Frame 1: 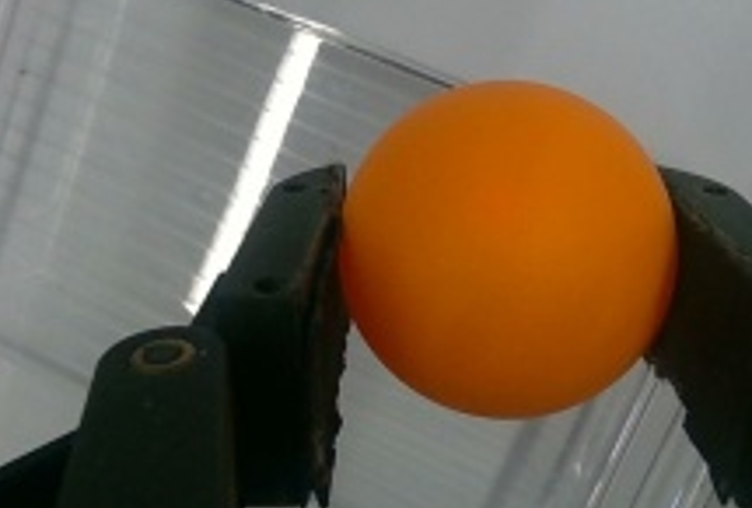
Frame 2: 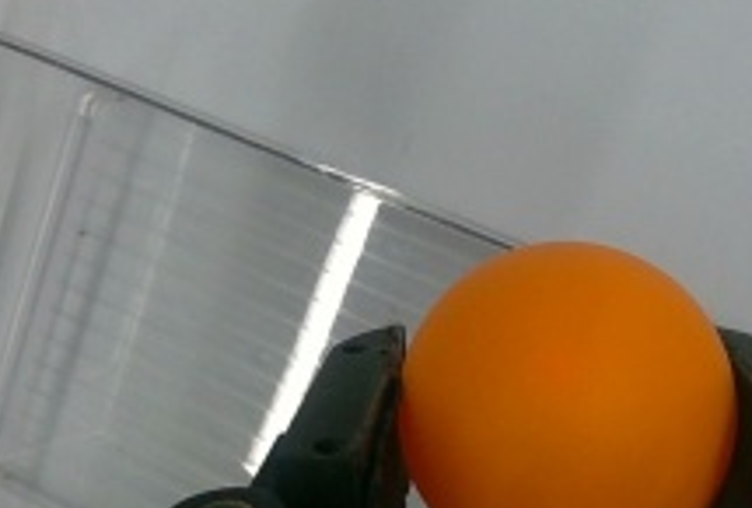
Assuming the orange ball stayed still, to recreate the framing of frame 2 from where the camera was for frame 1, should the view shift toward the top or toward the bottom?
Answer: toward the top
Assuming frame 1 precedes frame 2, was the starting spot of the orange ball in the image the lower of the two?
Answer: no
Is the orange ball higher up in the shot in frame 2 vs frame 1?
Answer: no
